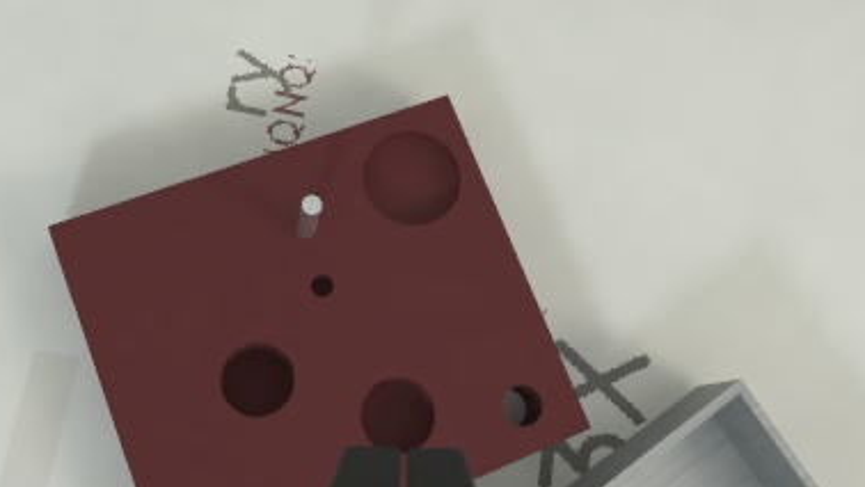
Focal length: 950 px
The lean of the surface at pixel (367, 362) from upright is 90°.
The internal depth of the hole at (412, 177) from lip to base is 0.005 metres.
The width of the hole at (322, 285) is 0.006 metres.
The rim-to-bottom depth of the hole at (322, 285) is 0.007 metres.
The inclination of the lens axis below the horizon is 73°.
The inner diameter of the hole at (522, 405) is 0.011 metres.
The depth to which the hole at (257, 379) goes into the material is 0.013 metres.
